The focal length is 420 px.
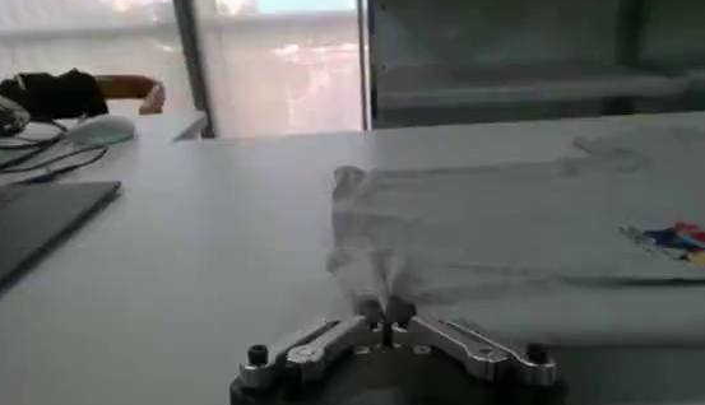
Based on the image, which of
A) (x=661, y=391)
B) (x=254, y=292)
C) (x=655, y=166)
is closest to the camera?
(x=661, y=391)

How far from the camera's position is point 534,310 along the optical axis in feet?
0.901

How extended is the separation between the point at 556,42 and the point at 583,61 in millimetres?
116

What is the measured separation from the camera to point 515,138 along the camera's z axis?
61.1 cm

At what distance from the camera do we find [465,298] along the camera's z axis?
28.7 cm

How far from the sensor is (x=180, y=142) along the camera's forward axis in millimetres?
684

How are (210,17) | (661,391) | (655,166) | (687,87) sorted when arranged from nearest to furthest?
1. (661,391)
2. (655,166)
3. (687,87)
4. (210,17)

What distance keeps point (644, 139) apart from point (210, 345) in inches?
23.82

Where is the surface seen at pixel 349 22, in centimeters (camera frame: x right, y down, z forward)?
(-1.0, -70.1, 163.7)

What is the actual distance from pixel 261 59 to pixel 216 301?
1.579 meters

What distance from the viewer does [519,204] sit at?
41.9 centimetres

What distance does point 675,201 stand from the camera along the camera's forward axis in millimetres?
409

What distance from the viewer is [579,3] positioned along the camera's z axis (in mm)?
1427

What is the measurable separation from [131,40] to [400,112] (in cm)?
114.8

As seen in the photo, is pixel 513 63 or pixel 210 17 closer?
pixel 513 63

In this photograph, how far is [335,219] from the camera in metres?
0.405

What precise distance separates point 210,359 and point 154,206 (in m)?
0.260

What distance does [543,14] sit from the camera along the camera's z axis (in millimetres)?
1441

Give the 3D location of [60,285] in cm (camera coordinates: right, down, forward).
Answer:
(-23.7, 6.8, 34.2)

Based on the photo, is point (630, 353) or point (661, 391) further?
point (630, 353)

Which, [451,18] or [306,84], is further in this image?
[306,84]

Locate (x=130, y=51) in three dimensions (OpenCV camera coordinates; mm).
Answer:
(-918, -625, 1747)

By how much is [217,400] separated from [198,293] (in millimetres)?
107
